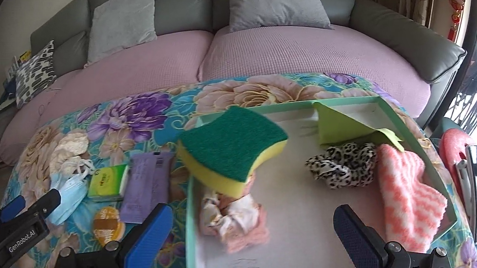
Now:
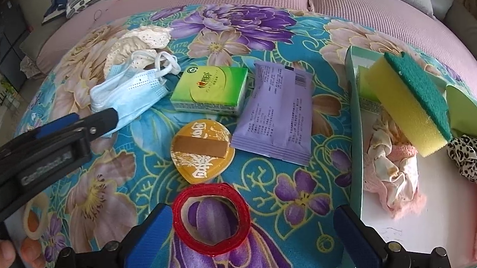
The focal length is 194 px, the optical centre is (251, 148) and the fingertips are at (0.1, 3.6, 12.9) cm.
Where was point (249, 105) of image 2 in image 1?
[127, 192]
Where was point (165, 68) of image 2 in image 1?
[84, 172]
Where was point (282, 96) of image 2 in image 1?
[145, 180]
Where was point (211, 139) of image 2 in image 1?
[110, 218]
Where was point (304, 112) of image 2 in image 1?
[161, 188]
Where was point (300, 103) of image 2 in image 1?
[157, 182]
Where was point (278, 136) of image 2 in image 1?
[144, 209]
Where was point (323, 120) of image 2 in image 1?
[178, 188]
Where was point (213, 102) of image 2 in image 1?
[108, 194]
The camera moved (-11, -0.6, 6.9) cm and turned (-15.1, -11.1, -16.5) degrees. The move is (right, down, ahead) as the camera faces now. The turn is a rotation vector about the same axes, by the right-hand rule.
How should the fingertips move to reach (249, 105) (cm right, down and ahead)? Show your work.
In image 1: (127, 192)
Lens distortion: too large to triangulate
Depth by eye ~ 15.3 cm
Right of the camera = (x - centre x) * depth / focal length = (249 - 251) * 15.3 / 194 = -0.2 cm
Down from the camera = (y - centre y) * depth / focal length = (105 - 148) * 15.3 / 194 = -3.4 cm
Offset = (right, down, depth) - fingertips = (-0.2, -3.4, 15.3) - (0.1, 3.6, 12.9) = (-0.3, -7.0, 2.4) cm
Between the fingers? no
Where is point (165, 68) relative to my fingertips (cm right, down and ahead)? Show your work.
In image 1: (84, 172)
Lens distortion: too large to triangulate
Depth by eye ~ 18.0 cm
Right of the camera ~ -9.2 cm
Down from the camera ~ -8.5 cm
Offset = (right, down, depth) - fingertips = (-9.2, -8.5, 18.0) - (0.1, 3.6, 12.9) = (-9.3, -12.1, 5.1) cm
Between the fingers? no
